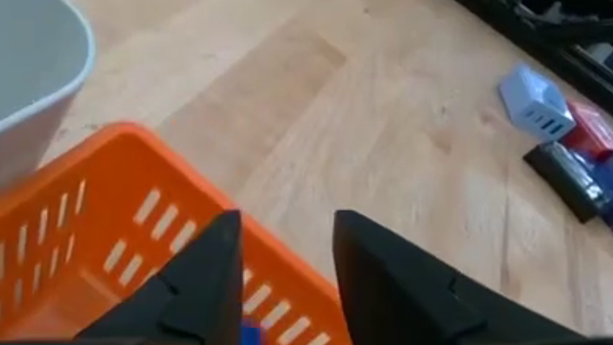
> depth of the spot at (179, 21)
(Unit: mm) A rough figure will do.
From where the picture was taken, the spot at (179, 21) is about 284 mm away.
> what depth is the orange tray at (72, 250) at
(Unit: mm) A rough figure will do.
The orange tray at (72, 250) is at a depth of 152 mm.
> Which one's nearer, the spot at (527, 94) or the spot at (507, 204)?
In the depth comparison of the spot at (527, 94) and the spot at (507, 204), the closer one is the spot at (507, 204).
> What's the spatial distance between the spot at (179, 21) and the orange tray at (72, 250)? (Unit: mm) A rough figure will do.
Taking depth into account, the spot at (179, 21) and the orange tray at (72, 250) are 174 mm apart.
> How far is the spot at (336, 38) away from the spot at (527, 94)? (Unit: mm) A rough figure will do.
distance from the spot at (336, 38) to the spot at (527, 94) is roughly 173 mm
